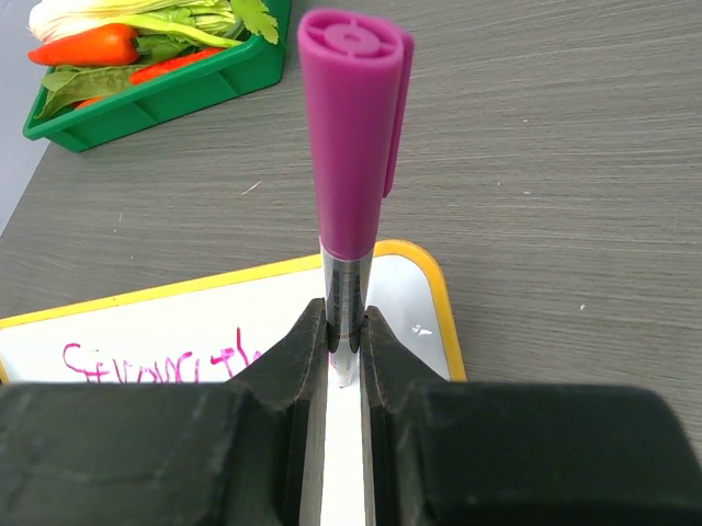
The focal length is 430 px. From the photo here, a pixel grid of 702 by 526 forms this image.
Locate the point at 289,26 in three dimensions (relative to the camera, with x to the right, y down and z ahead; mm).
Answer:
(-74, -274, 496)

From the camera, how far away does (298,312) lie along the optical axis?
0.196 m

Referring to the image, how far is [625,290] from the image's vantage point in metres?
0.265

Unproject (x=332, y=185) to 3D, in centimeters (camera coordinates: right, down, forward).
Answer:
(-0.3, -1.1, 6.4)

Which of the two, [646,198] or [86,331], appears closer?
[86,331]

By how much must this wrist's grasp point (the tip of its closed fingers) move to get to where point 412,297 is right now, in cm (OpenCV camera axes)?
(2.7, -0.4, 2.5)

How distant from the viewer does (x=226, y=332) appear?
21.3cm

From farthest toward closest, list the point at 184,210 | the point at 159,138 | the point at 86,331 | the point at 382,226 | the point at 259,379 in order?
1. the point at 159,138
2. the point at 184,210
3. the point at 382,226
4. the point at 86,331
5. the point at 259,379

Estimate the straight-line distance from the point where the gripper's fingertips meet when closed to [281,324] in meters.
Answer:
0.061

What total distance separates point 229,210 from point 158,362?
0.222 m

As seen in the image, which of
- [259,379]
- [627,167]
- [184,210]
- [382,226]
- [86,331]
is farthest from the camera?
[184,210]

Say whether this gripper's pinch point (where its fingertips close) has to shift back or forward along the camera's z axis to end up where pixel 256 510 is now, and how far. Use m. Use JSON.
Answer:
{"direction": "back", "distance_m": 0.101}

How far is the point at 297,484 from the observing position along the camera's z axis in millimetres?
66

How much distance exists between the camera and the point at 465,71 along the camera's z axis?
373mm

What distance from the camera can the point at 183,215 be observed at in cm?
45.4

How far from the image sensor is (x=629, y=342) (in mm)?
255

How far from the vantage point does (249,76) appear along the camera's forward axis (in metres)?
0.452

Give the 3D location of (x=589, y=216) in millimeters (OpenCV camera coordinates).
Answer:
(160, -31, 288)

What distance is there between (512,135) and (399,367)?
29.6cm

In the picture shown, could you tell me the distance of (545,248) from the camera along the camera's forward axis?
293 mm

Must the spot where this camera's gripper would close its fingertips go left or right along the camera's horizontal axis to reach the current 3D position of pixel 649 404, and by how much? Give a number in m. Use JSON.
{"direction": "right", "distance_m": 0.027}

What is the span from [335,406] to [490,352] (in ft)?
0.428

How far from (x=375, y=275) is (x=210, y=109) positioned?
413 mm

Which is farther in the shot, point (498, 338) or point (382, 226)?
point (382, 226)

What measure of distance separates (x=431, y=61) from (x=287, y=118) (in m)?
0.152

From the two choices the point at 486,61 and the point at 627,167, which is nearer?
the point at 627,167

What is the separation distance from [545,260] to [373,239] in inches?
9.65
